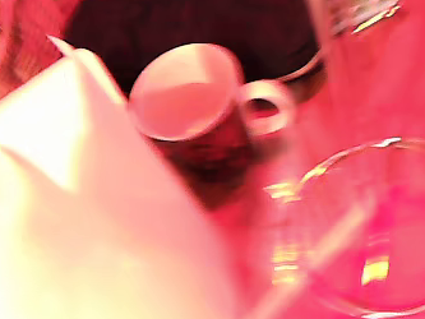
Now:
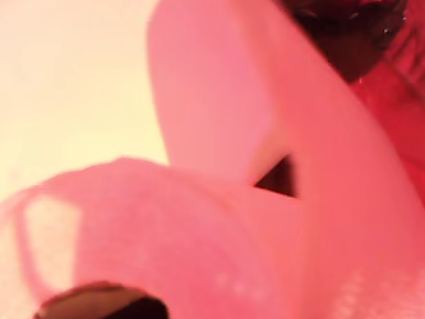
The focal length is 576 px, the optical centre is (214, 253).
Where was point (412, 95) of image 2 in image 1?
[243, 223]
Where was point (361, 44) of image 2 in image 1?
[219, 189]
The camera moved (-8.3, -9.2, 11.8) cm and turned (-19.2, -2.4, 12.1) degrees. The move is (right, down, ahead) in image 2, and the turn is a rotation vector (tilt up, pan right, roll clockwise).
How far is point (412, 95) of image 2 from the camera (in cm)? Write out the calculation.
In image 1: (243, 223)
Lens distortion: small
With the camera's turn undone = (243, 223) rotated by (19.2, 2.4, -12.1) degrees = (241, 10)
Shift in x = 241 - 412 = -171 px
Pixels from centre = 241 - 214 = 27 px
Depth = (focal length * move right - pixels from centre * move ahead) / shift = (576 * (-8.3) - 27 * 11.8) / (-171) = (-4780.8 - 318.6) / (-171) = -5099.4 / (-171) = 29.8 cm
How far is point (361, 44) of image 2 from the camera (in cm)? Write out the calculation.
In image 1: (219, 189)
Lens distortion: small
With the camera's turn undone = (219, 189) rotated by (19.2, 2.4, -12.1) degrees = (208, -23)
Shift in x = 208 - 361 = -153 px
Pixels from centre = 208 - 214 = -6 px
Depth = (focal length * move right - pixels from centre * move ahead) / shift = (576 * (-8.3) - (-6) * 11.8) / (-153) = (-4780.8 - (-70.8)) / (-153) = -4710 / (-153) = 30.8 cm
